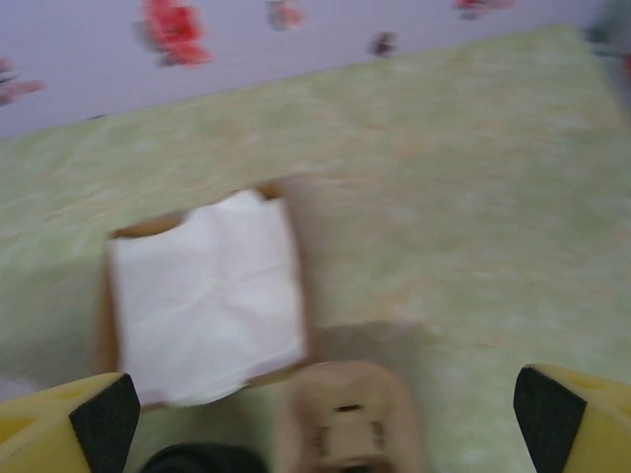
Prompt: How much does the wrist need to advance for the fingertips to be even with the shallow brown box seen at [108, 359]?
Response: 229 mm

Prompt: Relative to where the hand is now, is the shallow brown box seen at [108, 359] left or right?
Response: left

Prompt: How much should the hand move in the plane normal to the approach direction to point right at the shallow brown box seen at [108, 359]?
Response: 214 mm left, 202 mm down

